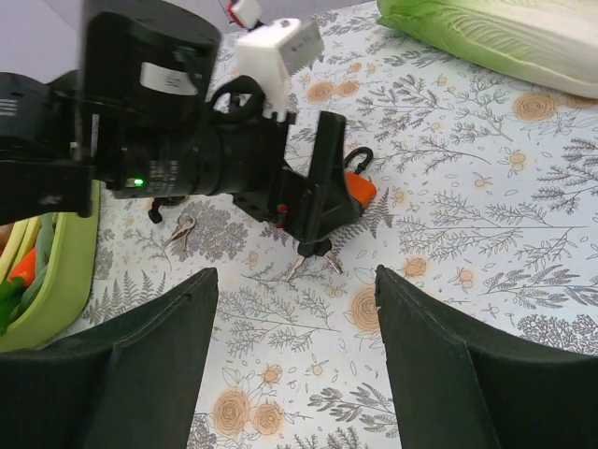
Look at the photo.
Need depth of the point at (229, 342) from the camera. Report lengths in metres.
Its depth is about 0.39 m.
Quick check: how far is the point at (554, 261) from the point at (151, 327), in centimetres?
approx 33 cm
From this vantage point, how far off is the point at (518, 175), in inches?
It's 14 in away.
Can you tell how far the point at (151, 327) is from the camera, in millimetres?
I'd estimate 85 mm.
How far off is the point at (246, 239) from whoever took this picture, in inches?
That's 18 in.
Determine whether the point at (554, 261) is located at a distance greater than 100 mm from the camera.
yes
